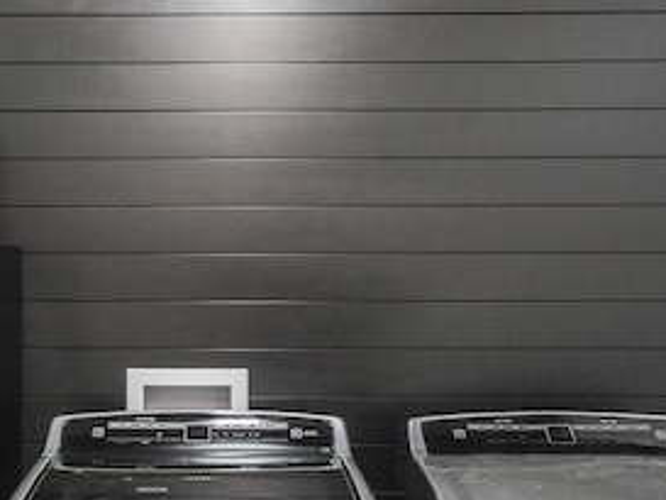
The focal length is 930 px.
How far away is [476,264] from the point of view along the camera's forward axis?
2.32 metres

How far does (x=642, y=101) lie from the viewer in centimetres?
238

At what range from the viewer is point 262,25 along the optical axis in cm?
228

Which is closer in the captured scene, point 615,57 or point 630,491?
point 630,491

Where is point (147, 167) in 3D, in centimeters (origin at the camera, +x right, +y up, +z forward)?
(-45, 20, 224)

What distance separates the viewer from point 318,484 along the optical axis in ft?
6.02

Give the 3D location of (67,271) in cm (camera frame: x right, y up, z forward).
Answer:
(-64, -5, 221)

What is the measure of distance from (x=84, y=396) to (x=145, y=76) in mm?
789

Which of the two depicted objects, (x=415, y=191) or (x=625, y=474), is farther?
(x=415, y=191)

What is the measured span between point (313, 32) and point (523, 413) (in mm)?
1031

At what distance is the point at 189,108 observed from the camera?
7.40ft

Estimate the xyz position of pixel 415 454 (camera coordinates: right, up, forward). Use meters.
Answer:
(0.18, -0.45, 2.08)

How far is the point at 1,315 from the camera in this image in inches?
76.8

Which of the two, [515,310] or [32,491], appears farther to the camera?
[515,310]

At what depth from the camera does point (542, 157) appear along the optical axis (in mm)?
2344

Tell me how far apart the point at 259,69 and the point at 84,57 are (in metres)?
0.43

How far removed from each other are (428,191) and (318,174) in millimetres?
269

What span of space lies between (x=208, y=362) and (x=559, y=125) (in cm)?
103

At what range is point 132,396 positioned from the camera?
2212 mm

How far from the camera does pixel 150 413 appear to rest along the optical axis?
2.08 meters

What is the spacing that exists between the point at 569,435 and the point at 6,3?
5.46 feet
